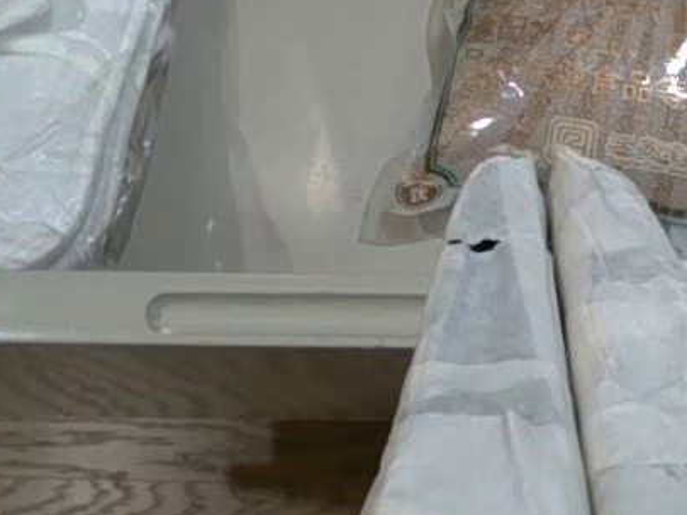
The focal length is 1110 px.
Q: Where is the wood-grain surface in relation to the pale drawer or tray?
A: It is below the front edge of the pale drawer or tray.
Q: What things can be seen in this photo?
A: A pale drawer or tray holding a brown printed packet and a white item in clear plastic, two whitish wrapped gripper fingers, and a wood-grain surface.
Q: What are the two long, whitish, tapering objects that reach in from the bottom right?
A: They are the gripper's fingers, covered in a worn whitish wrapping.
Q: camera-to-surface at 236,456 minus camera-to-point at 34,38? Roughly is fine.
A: approx. 0.41 m
